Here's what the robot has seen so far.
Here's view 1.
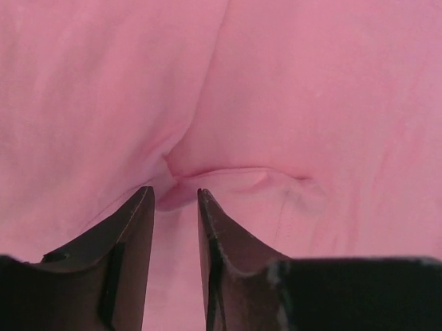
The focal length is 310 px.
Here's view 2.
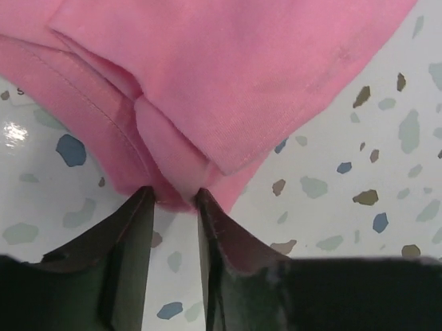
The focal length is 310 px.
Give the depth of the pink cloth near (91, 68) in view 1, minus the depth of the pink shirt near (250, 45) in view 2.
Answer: 3.6 cm
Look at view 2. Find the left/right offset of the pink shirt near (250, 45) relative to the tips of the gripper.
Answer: Right: 3.1 cm
